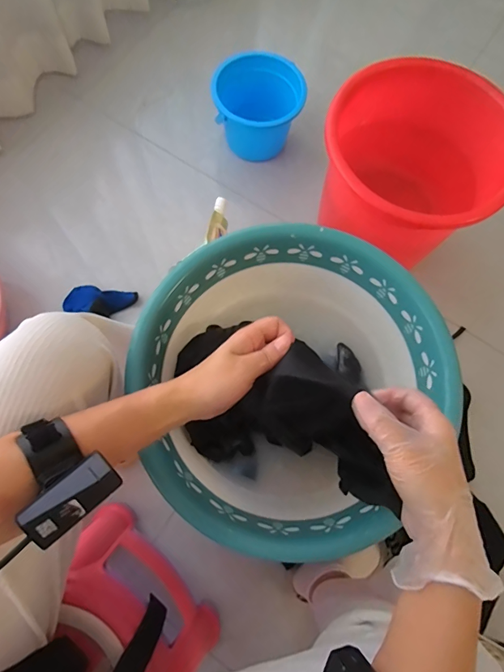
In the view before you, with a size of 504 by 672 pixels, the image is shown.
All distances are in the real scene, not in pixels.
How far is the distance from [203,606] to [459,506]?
58.8 cm

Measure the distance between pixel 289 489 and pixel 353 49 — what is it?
168.4cm

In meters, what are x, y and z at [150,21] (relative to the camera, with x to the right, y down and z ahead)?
(-0.287, -0.887, 1.131)

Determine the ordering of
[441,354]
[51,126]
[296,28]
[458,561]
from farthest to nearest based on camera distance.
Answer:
1. [296,28]
2. [51,126]
3. [441,354]
4. [458,561]

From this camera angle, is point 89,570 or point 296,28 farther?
point 296,28

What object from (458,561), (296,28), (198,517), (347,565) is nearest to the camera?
(458,561)

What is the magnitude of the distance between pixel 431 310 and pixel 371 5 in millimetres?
1533

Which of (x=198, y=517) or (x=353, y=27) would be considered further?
(x=353, y=27)

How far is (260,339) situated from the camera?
37.6cm

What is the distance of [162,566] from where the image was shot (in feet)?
2.226

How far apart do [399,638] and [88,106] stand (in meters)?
1.169

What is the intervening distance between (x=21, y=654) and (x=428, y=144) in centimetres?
95.4

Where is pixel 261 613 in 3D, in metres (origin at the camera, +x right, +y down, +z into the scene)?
(0.017, 0.475, 0.688)

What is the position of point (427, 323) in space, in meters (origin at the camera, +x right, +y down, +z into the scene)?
(0.210, -0.015, 0.480)

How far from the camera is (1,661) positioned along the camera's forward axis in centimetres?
36.3

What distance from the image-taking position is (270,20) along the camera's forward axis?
4.489 ft

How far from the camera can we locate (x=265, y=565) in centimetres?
72.7

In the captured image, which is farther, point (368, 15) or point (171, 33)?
point (368, 15)

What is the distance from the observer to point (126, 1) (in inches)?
42.23

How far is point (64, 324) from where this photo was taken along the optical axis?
1.253 feet

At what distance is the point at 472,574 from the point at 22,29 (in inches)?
49.22

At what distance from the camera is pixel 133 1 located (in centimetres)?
108.2

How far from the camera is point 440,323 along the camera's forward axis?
1.535ft
